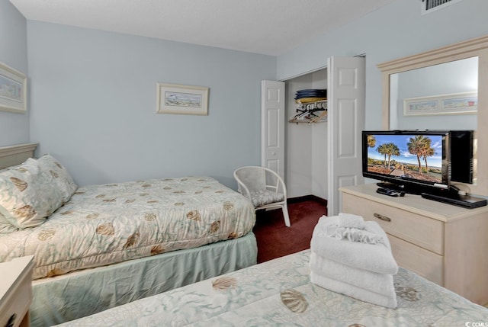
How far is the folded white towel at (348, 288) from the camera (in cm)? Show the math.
Edge pixels: (310, 279), (397, 303)
Physical size ≈ 33.4 cm
Apparent size = √((397 - 310)² + (303 - 279)²) = 90 px
Focal length ≈ 250 px
Distance = focal length × physical size / apparent size = 250 × 33.4 / 90 = 92.8 cm
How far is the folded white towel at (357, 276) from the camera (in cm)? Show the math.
Edge pixels: (310, 263), (393, 286)
Physical size ≈ 32.1 cm
Apparent size = √((393 - 310)² + (286 - 263)²) = 86 px
Distance = focal length × physical size / apparent size = 250 × 32.1 / 86 = 93.3 cm
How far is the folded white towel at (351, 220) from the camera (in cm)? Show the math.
Edge pixels: (338, 219), (365, 222)
Physical size ≈ 11.9 cm
Apparent size = √((365 - 338)² + (222 - 219)²) = 27 px
Distance = focal length × physical size / apparent size = 250 × 11.9 / 27 = 110.2 cm
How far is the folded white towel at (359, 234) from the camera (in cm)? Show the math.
Edge pixels: (326, 231), (383, 239)
Physical size ≈ 22.7 cm
Apparent size = √((383 - 326)² + (239 - 231)²) = 58 px
Distance = focal length × physical size / apparent size = 250 × 22.7 / 58 = 97.8 cm
